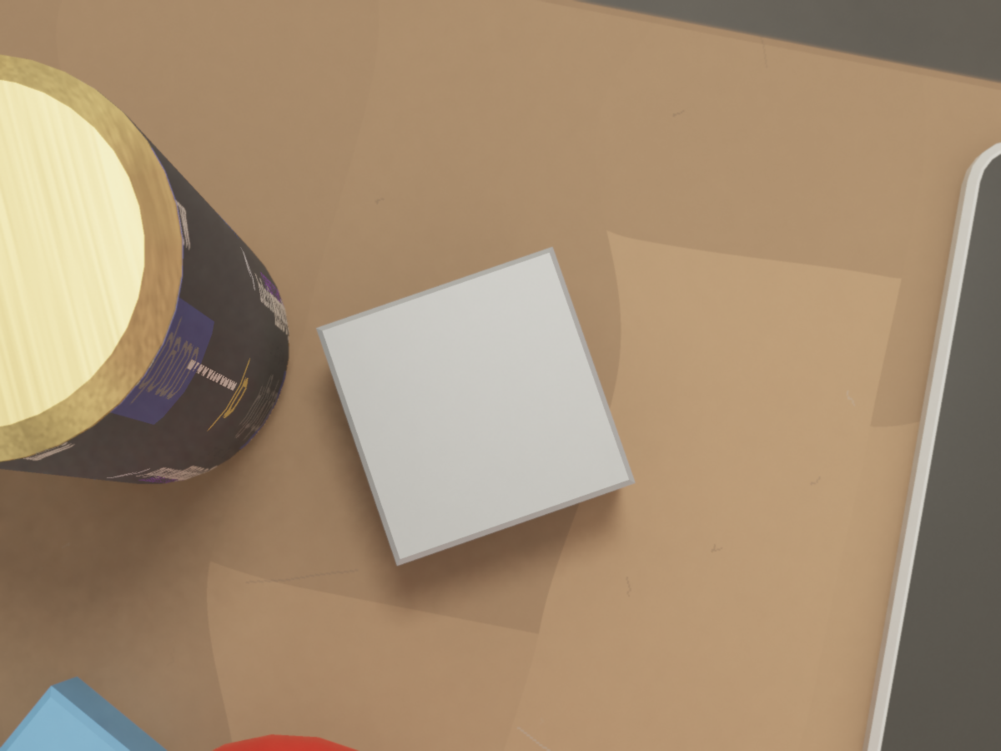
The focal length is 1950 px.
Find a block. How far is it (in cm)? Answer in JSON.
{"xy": [475, 405], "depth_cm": 33.6}
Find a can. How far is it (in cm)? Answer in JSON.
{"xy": [120, 299], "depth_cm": 24.6}
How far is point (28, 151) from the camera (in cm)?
24.7
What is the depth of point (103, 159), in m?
0.25
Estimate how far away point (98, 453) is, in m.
0.27
